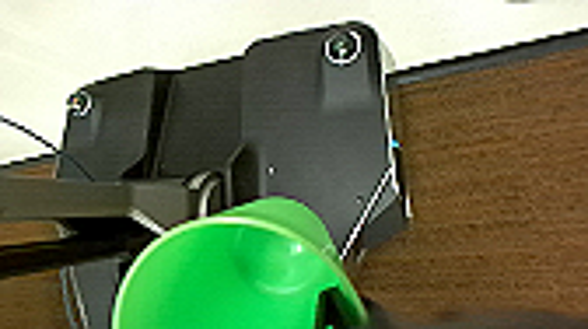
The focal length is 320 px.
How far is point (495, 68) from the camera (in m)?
0.677
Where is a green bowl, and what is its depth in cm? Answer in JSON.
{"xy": [232, 271], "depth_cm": 17.7}
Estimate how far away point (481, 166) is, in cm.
65.3
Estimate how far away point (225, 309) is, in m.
0.167
